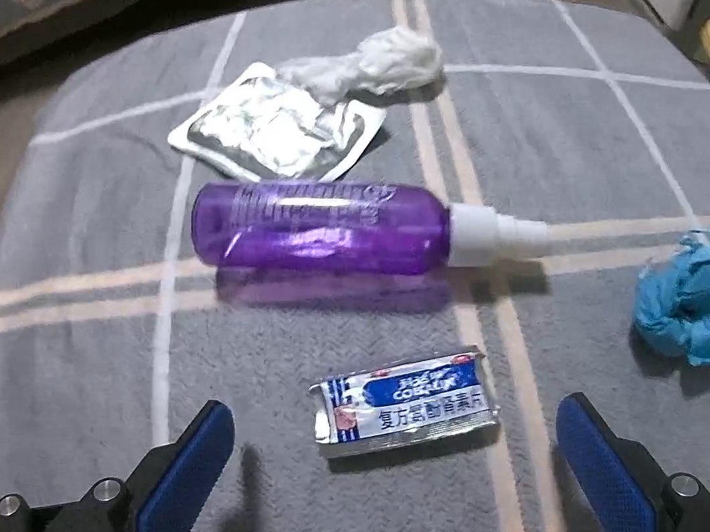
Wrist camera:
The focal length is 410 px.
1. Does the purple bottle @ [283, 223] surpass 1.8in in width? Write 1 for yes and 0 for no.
0
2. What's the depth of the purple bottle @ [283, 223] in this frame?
approx. 5.0in
